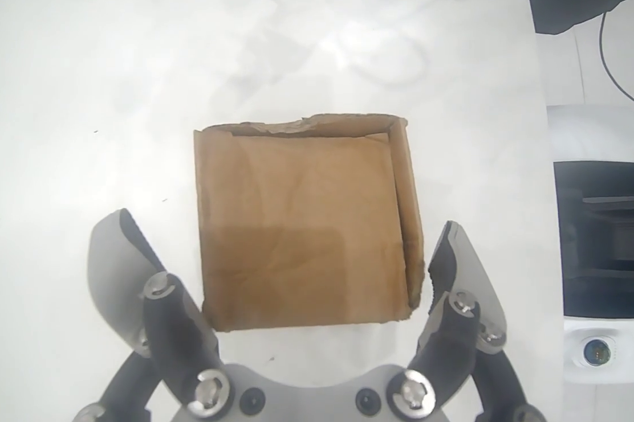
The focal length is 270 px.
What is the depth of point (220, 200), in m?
0.107
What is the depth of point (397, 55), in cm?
19.9
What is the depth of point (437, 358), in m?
0.068
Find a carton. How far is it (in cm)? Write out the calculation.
Location: (301, 220)
Edges: (199, 227), (419, 215)
Span in the image = sqrt((419 - 199)^2 + (227 - 215)^2) = 220 px
Physical span ≈ 8.6 cm
Depth = focal length * physical span / span in the image = 270 * 8.6 / 220 = 10.6 cm
